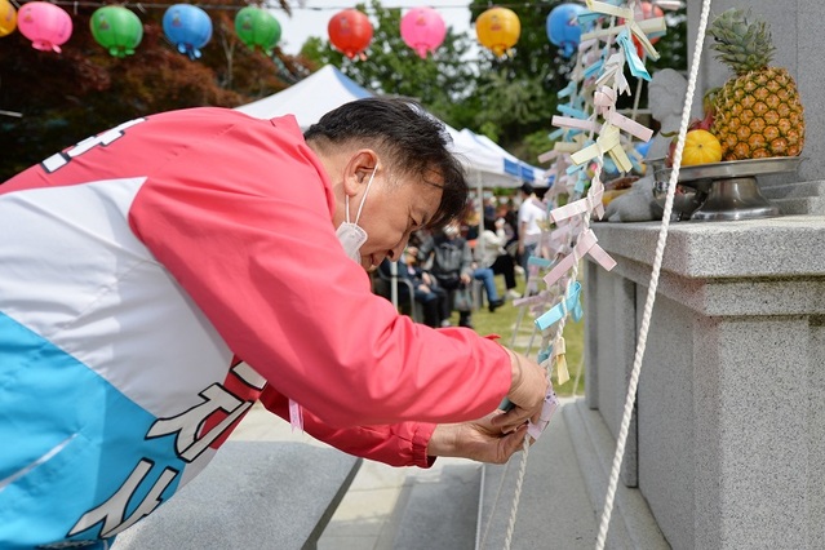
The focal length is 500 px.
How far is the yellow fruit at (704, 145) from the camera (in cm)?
97.5
